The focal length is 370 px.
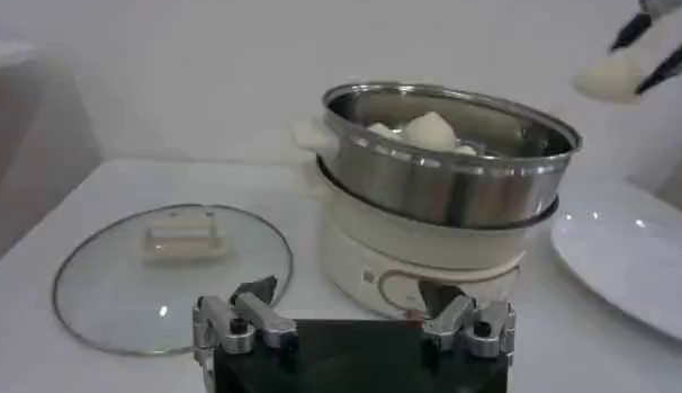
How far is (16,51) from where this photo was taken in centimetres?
55.4

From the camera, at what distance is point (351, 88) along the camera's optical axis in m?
0.505

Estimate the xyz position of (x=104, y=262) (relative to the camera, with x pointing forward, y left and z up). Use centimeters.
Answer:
(47.5, 31.0, -8.7)

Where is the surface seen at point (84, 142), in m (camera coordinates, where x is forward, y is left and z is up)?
(0.727, 0.515, 0.109)

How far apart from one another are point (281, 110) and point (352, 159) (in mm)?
403

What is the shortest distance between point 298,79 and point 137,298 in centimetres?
46.5

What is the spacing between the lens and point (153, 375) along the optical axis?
356 millimetres

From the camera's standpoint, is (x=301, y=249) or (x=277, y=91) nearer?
(x=301, y=249)

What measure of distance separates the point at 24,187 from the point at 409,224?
33.15 inches

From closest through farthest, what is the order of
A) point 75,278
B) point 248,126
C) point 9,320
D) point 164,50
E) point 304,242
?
point 9,320 → point 75,278 → point 304,242 → point 164,50 → point 248,126

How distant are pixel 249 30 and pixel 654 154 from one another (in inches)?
36.21

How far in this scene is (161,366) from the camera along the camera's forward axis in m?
0.365

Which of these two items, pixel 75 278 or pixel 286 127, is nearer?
pixel 75 278

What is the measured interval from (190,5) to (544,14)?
0.631 metres

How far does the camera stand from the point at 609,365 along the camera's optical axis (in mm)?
418

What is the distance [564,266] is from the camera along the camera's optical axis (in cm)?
56.6

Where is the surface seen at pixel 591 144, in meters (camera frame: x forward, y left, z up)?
(0.833, -0.556, 0.115)

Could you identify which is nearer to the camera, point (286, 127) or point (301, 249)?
point (301, 249)

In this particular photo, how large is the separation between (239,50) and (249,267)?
401 mm

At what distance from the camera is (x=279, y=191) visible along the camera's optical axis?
2.244 ft

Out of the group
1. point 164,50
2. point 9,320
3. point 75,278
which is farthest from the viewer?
point 164,50

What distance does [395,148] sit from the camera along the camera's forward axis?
331 millimetres

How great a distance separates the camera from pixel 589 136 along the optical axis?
822 mm
